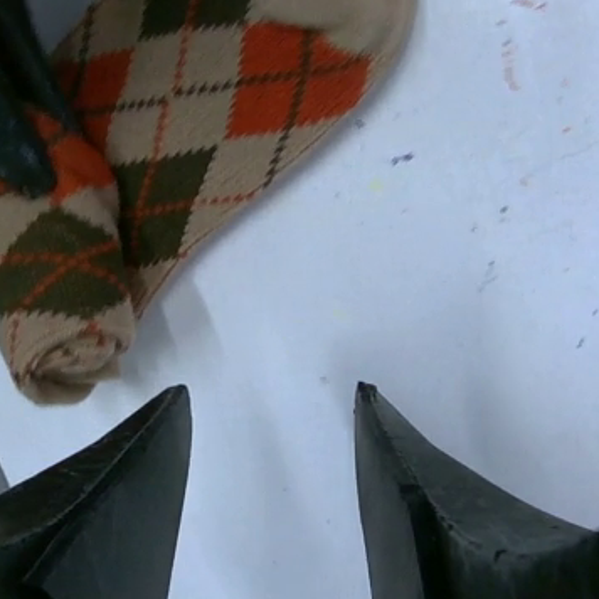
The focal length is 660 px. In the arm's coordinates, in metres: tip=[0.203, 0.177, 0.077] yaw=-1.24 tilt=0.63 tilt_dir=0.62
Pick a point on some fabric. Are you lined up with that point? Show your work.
Fabric: at (202, 95)
Where the gripper would land if lowered straight down: (323, 319)
Error right in the image ≈ -0.033 m
Error up in the image ≈ 0.068 m
Image right, in the arm's axes = (cos(yaw), sin(yaw)) = (cos(-1.24), sin(-1.24)) = (0.325, -0.946)
Image up, in the arm's axes = (-sin(yaw), cos(yaw)) = (0.946, 0.325)
Move = error right × image right + error up × image up = -0.033 × (0.325, -0.946) + 0.068 × (0.946, 0.325) = (0.054, 0.053) m
Target = tip + move = (0.203, 0.177) + (0.054, 0.053) = (0.257, 0.230) m
Length of the move = √(0.054² + 0.053²) = 0.076 m
Lined up (within 0.02 m)? 0.076 ≥ 0.02, so no
